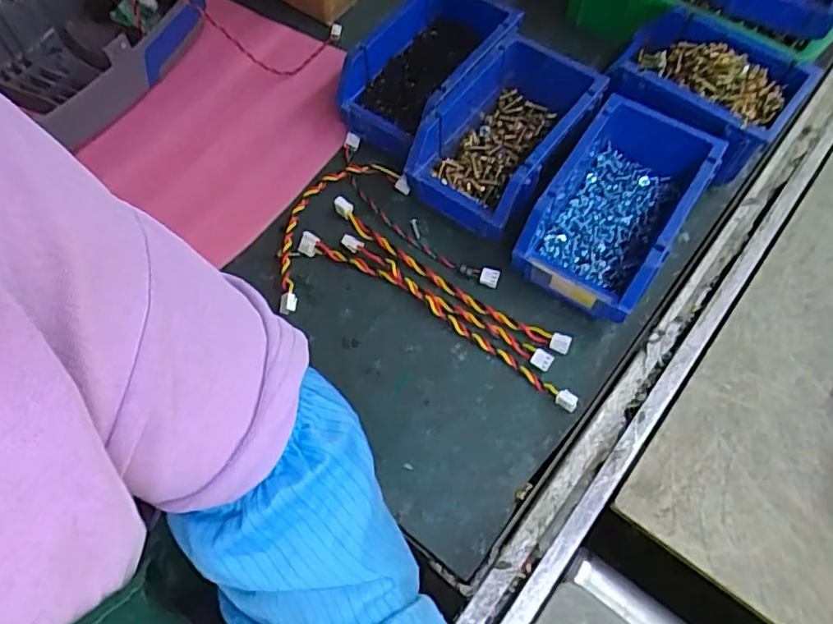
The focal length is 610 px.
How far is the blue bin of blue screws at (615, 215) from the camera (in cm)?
50.9
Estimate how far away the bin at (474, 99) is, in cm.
53.7
